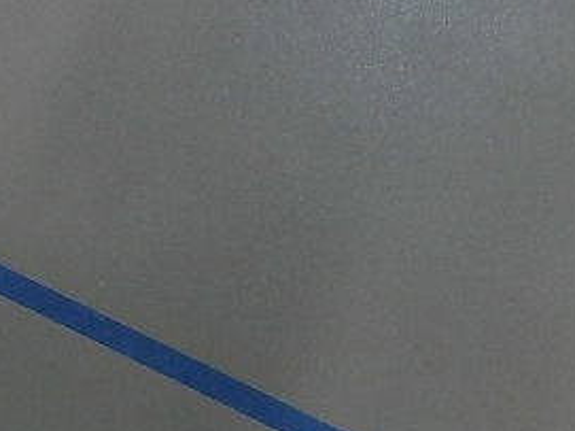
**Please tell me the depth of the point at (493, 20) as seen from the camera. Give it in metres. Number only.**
0.386

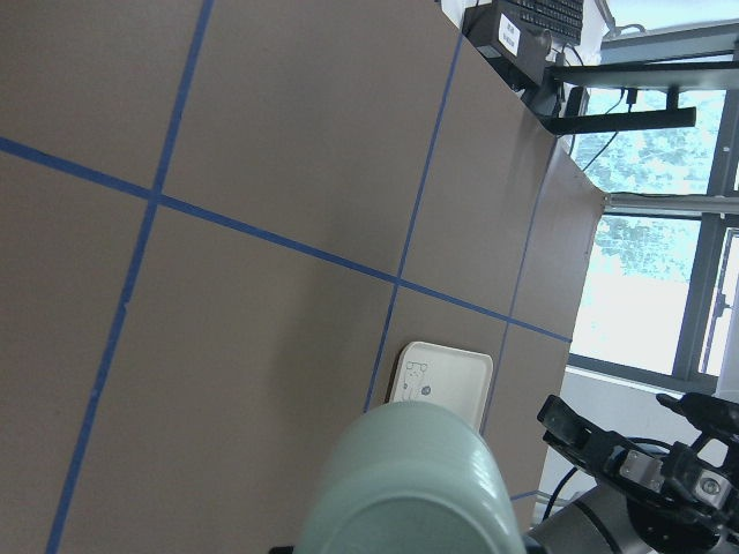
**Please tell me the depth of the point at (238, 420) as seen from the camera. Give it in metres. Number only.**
0.614

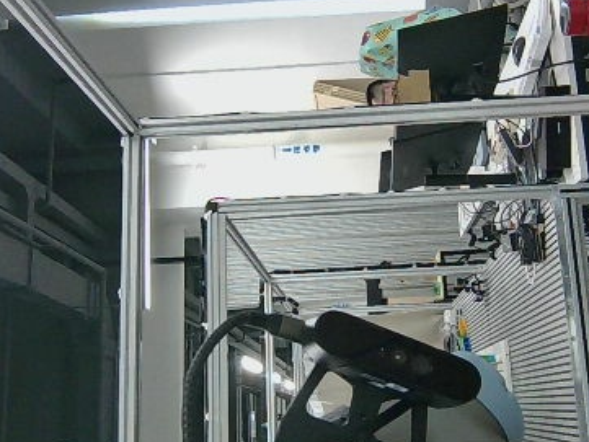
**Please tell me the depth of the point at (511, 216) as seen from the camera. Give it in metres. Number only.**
2.549

